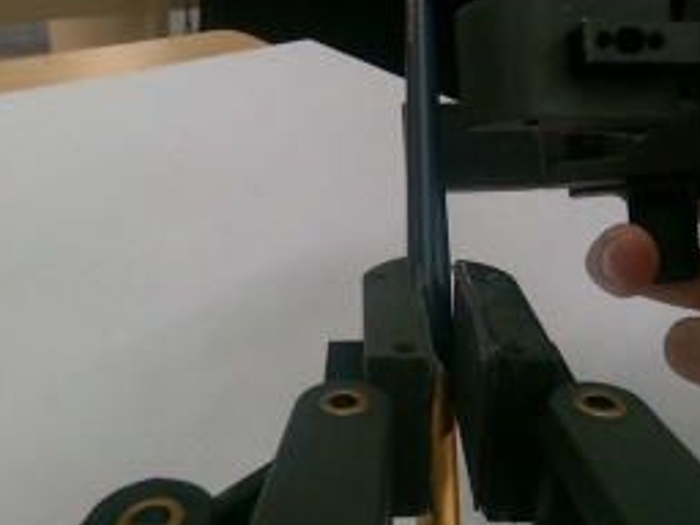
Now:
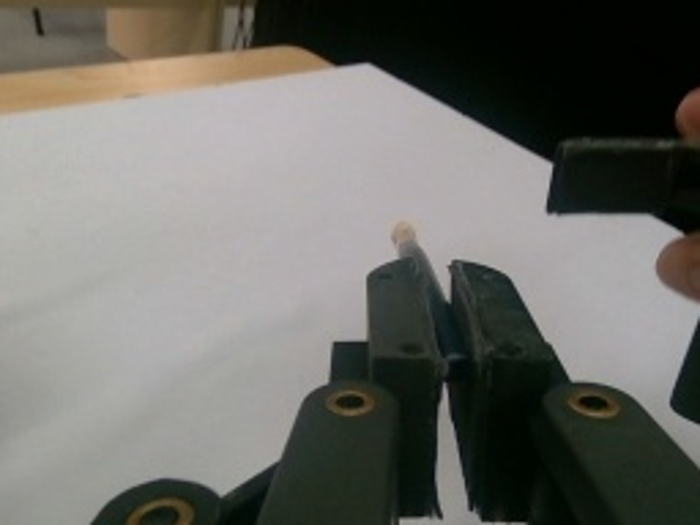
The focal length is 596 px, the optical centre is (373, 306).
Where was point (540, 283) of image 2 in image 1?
[505, 248]
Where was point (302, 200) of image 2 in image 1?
[237, 181]
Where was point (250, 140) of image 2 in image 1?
[178, 123]
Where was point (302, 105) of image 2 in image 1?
[236, 84]
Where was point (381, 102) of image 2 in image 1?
[324, 77]
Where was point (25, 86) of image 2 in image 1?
out of view
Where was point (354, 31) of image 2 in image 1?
[301, 20]
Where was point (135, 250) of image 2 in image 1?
[41, 247]
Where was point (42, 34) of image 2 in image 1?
out of view
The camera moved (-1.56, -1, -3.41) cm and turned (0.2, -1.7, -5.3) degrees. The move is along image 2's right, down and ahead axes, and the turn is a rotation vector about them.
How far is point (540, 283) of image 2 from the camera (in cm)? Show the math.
In image 1: (505, 248)
Lens distortion: small
Corrected for the turn = (505, 248) rotated by (-0.2, 1.7, 5.3) degrees = (528, 263)
Shift in y = 263 − 283 = -20 px
Pixels from centre = 263 − 306 = -43 px
Depth = (focal length × move down − pixels from centre × move ahead) / shift = (596 × (-1) − (-43) × (-3.41)) / (-20) = (-596 − 146.63) / (-20) = -742.63 / (-20) = 37.1 cm
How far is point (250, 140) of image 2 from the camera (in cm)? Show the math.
In image 1: (178, 123)
Lens distortion: small
Corrected for the turn = (178, 123) rotated by (-0.2, 1.7, 5.3) degrees = (215, 111)
Shift in x = 215 − 250 = -35 px
Pixels from centre = 215 − 373 = -158 px
Depth = (focal length × move right − pixels from centre × move ahead) / shift = (596 × (-1.56) − (-158) × (-3.41)) / (-35) = (-929.76 − 538.78) / (-35) = -1468.54 / (-35) = 42.0 cm
